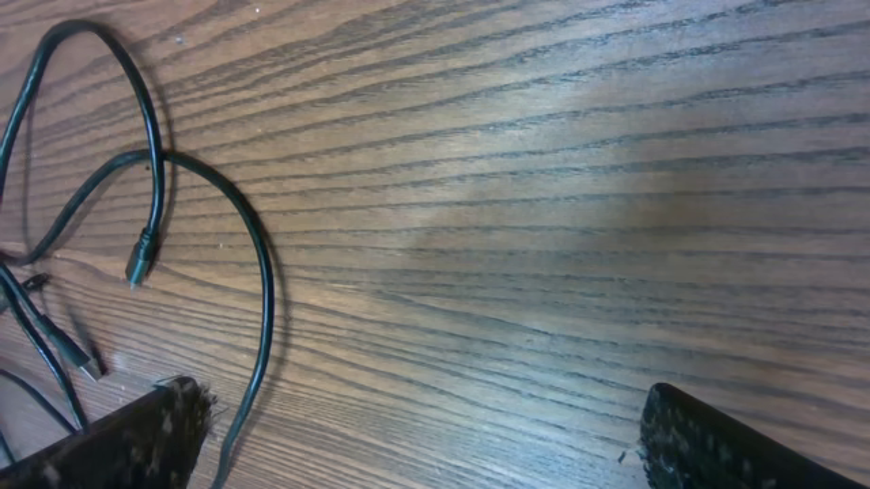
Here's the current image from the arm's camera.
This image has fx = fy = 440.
Only counting the approach direction, the small plug at (143, 256) is forward of the fingertip plane by 12 centimeters.
The left-right offset of the small plug at (143, 256) with respect to the end effector is 15 centimeters to the left.
